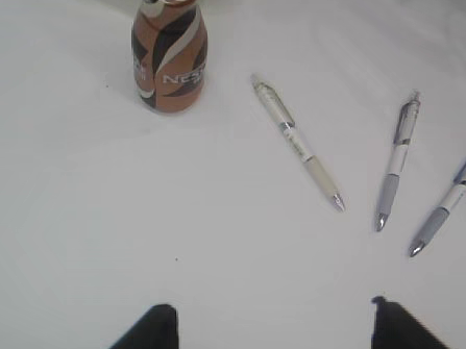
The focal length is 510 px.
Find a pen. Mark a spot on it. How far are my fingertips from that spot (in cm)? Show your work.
Where the fingertips would meet: at (277, 340), depth: about 12.0 cm
Pen: at (268, 96), depth: about 46.7 cm
Ahead = object depth - fingertip depth = 46.7 - 12.0 = 34.7 cm
Right of the fingertips: about -0.2 cm
Down from the fingertips: about -13.1 cm
Distance = sqrt(ahead^2 + right^2 + down^2) = sqrt(34.7^2 + (-0.2)^2 + (-13.1)^2) = 37.1 cm
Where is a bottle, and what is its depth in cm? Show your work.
Position in the image: (168, 28)
Opposite edges: (132, 42), (206, 42)
Apparent size = 206 - 132 = 74 px
True size: about 5.3 cm
Depth = focal length * true size / apparent size = 510 * 5.3 / 74 = 36.5 cm
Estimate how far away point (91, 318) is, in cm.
39.3
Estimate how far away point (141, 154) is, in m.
0.435
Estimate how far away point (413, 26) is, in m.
0.528
